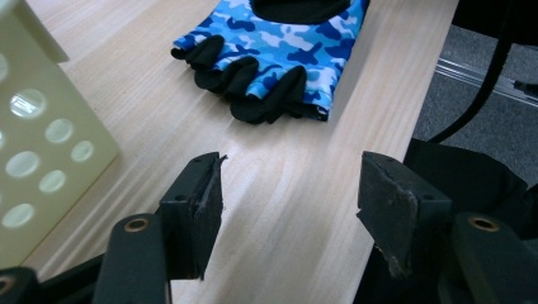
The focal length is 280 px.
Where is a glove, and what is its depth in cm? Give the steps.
Position in the image: (265, 52)
Endpoints: (187, 62), (345, 62)
Apparent size = 345 − 187 = 158 px
Physical size ≈ 8.9 cm
Distance = focal length × physical size ÷ apparent size = 280 × 8.9 ÷ 158 = 15.8 cm
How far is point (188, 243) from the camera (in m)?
0.07
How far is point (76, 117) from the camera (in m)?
0.10
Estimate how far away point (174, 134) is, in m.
0.14
